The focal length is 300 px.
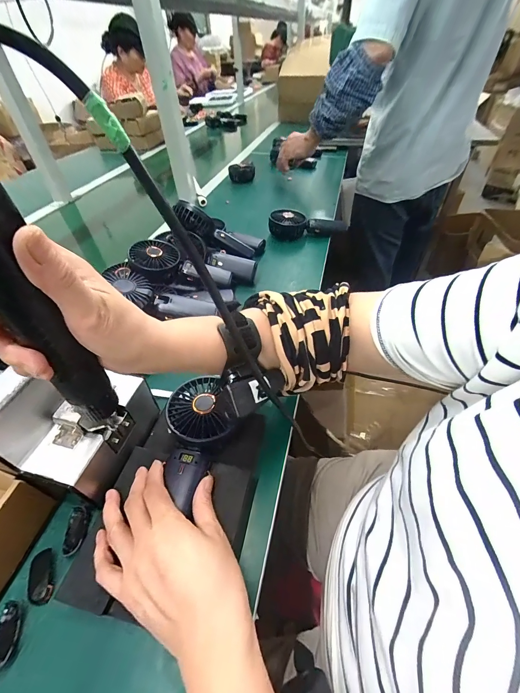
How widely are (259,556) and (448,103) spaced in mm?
1082

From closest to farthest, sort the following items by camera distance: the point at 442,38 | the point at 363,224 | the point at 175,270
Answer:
the point at 175,270 < the point at 442,38 < the point at 363,224

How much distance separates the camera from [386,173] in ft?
2.816

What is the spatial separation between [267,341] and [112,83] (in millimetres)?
2131

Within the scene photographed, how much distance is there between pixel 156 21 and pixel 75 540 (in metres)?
0.925

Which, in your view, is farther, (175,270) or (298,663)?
(175,270)

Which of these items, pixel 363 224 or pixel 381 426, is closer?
pixel 381 426

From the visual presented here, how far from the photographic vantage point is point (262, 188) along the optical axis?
986 mm

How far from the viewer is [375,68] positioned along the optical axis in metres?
0.612

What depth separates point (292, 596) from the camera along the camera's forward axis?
67.7 centimetres

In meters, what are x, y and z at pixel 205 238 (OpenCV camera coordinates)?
(-0.114, -0.226, 0.632)

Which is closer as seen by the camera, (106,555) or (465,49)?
(106,555)

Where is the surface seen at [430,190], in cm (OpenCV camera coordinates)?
(51.3, -46.9, 90.7)

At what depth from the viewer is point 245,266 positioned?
1.931 feet

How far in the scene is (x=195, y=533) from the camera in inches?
9.48

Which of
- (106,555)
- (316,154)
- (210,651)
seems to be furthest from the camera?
(316,154)

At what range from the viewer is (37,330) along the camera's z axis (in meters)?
0.187

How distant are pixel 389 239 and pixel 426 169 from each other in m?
0.211

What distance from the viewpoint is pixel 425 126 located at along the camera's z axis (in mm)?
799

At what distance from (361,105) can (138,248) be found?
1.903 ft

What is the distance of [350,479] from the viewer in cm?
49.5

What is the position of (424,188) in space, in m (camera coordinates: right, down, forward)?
(0.488, -0.469, 0.896)

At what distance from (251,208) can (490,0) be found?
659mm
